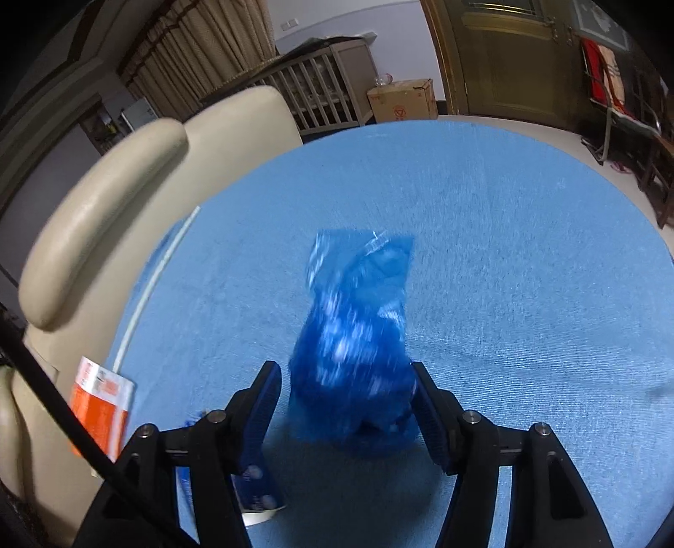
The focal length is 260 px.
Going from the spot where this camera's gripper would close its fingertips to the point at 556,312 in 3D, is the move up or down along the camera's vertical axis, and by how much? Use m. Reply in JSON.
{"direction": "up", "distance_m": 0.025}

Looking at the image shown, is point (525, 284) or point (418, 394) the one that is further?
point (525, 284)

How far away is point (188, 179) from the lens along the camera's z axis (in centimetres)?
46.2

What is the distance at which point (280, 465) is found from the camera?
0.158 metres

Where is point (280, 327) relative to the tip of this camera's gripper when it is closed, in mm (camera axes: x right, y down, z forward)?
(-56, -9, 99)

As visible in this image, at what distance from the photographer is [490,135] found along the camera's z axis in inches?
12.10

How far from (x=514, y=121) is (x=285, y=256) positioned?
2.387 meters

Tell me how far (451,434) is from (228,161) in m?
0.675

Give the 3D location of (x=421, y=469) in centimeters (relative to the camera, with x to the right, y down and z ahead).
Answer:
(5.0, 10.8, 13.0)

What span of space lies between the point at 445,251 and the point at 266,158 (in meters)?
0.616

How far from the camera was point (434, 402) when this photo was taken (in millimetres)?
85

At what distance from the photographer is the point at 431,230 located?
23.3 centimetres

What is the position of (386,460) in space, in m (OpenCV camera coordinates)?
(0.029, 0.105, 0.141)

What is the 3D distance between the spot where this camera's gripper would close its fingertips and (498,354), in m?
0.110

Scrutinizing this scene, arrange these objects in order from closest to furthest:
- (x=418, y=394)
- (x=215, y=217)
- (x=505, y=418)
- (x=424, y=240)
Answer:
(x=418, y=394), (x=505, y=418), (x=424, y=240), (x=215, y=217)

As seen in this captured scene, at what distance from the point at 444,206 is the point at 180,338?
1.113 feet

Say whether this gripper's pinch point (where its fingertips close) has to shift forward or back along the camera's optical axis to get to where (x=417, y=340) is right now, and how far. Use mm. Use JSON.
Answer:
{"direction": "forward", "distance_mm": 51}

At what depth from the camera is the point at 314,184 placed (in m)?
0.354

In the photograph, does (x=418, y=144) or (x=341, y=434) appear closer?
(x=341, y=434)

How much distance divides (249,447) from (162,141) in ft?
1.910

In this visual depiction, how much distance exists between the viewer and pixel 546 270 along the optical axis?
0.553ft

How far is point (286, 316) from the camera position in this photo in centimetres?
23.3

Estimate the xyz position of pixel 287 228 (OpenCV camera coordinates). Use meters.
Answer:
(-0.068, -0.087, 0.312)

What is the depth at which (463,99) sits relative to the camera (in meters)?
1.543

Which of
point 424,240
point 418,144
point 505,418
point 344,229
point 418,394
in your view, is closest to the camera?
point 418,394

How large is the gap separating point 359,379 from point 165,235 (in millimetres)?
547

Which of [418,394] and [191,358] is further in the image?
[191,358]
